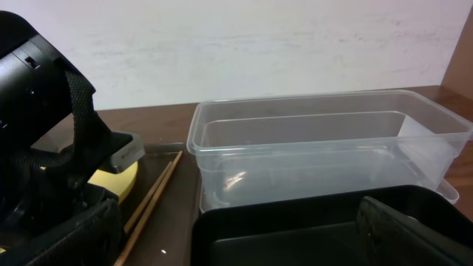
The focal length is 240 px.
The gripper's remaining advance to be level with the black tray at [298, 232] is 12 cm.
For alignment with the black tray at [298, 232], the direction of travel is right.
